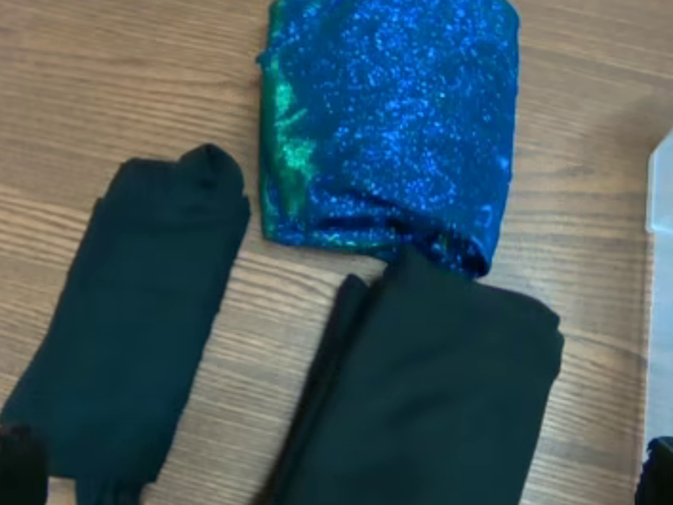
> Where along the depth axis is the spot at (397,94), counting from the camera (cm)? Roughly is fine.
37 centimetres
> What distance is the spot at (61,168) from the camera at (cm)? Roughly is fine.
42 centimetres
> How much distance separates the camera from the spot at (178,361) (cm)? Roughly is fine.
37 centimetres
> How far into the scene is the spot at (609,6), counting from the camera (cm)? Roughly is fine.
48 centimetres
